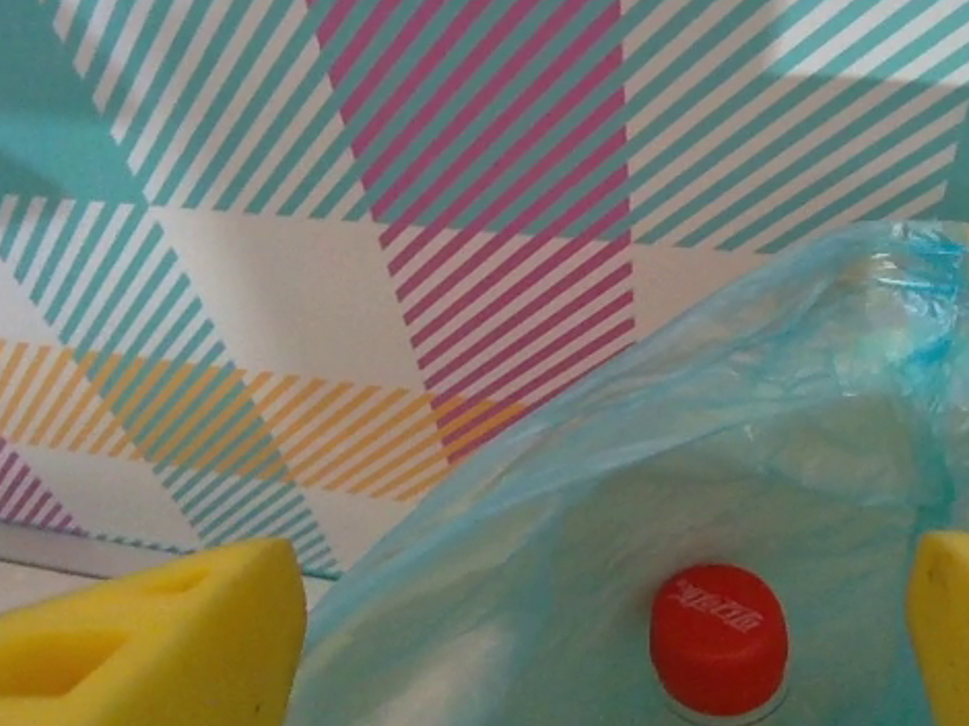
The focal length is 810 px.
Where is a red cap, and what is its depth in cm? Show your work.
Position in the image: (716, 615)
Endpoints: (718, 566), (718, 714)
Apparent span = 714 − 566 = 148 px
True span ≈ 3.1 cm
Depth = focal length × true span / apparent span = 810 × 3.1 / 148 = 17.0 cm
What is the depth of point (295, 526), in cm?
43.5
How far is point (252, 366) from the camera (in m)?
0.34
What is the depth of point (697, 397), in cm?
14.1
